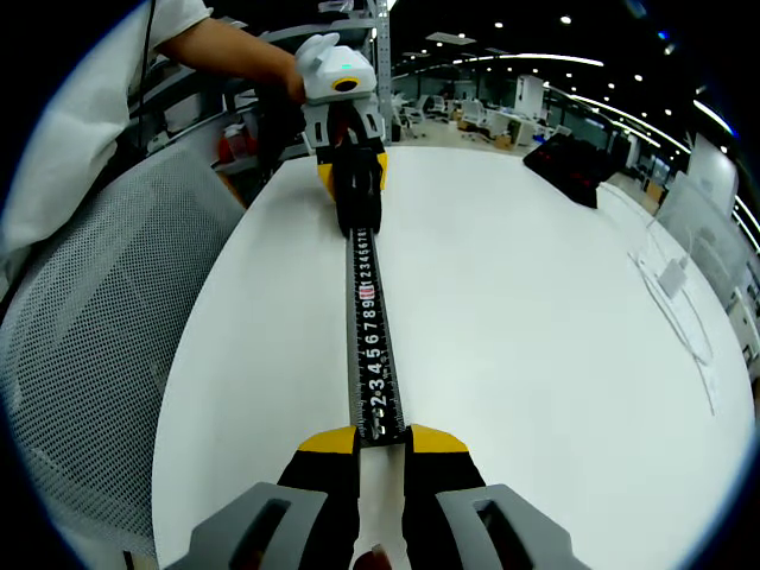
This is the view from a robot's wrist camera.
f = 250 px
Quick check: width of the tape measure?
2.5 cm.
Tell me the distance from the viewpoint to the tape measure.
12.7 cm.
